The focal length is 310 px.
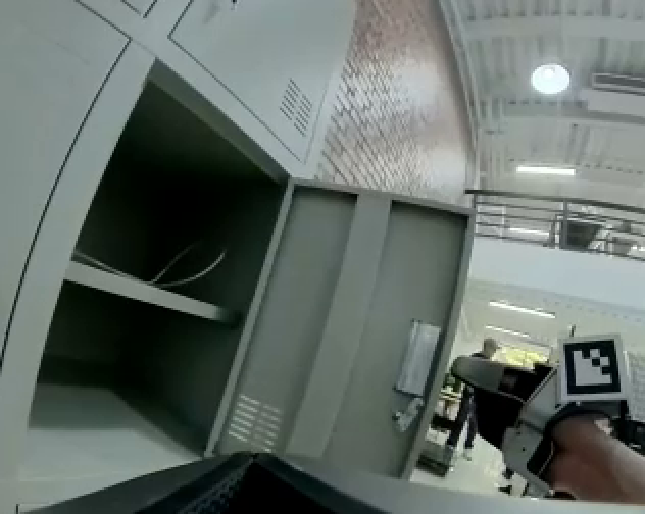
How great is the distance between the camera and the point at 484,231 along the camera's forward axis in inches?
202.92

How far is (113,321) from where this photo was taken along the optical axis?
0.541 meters

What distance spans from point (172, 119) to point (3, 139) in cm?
21.0

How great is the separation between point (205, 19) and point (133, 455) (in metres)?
0.516

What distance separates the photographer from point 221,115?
1.079 feet

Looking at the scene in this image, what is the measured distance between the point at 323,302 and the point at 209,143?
25.8cm

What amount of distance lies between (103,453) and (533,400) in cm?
45.7

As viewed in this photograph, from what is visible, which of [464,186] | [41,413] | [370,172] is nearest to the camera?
[41,413]

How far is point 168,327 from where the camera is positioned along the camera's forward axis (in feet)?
1.654

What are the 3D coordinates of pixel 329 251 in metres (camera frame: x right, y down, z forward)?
(0.010, -0.007, 0.413)

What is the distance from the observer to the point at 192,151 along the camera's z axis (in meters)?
0.411

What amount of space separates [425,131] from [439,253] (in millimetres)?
2660

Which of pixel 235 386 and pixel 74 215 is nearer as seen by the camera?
pixel 74 215

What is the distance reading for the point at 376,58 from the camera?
5.651 ft

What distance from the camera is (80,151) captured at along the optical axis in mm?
198

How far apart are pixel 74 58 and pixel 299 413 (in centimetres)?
43.9

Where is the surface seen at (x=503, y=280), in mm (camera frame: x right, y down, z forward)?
(2702, 293, 4435)

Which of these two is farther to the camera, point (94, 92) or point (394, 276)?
point (394, 276)

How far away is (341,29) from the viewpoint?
21.36 inches

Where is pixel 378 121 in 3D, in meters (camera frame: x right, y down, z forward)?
(0.339, -0.787, 1.773)

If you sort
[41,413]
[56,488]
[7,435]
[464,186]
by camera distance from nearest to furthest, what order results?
[7,435]
[56,488]
[41,413]
[464,186]

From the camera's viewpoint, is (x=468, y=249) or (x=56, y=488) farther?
(x=468, y=249)

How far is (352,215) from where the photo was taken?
1.382ft
